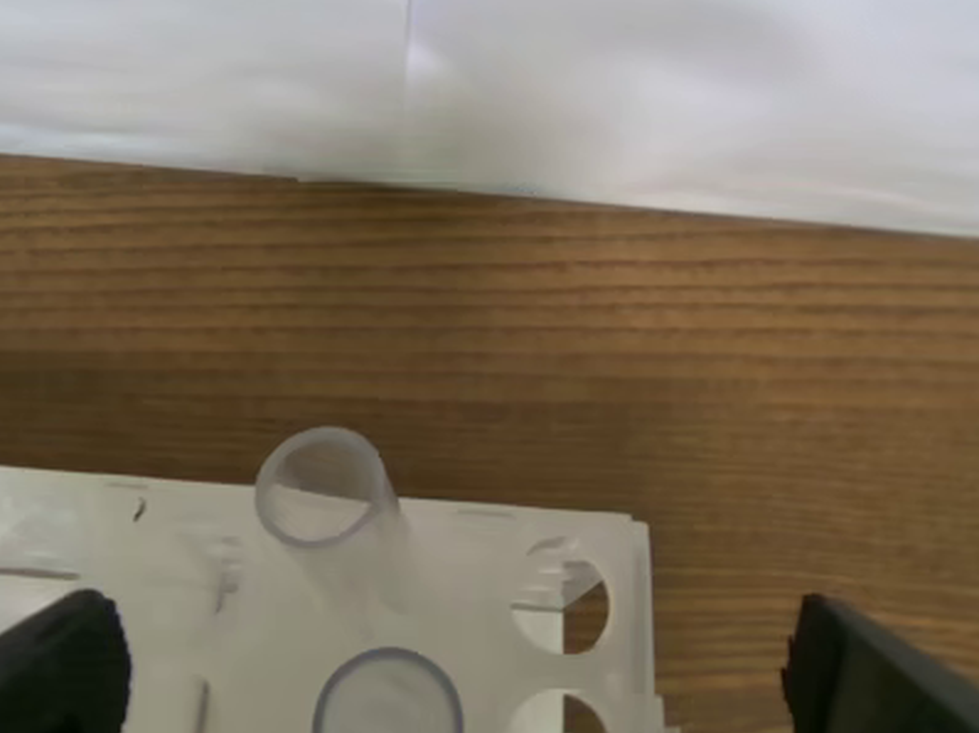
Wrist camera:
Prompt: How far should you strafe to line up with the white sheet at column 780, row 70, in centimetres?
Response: right by 9.2 cm

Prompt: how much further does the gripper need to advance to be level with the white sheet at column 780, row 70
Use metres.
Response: 0.181 m

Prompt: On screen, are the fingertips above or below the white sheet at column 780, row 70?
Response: below

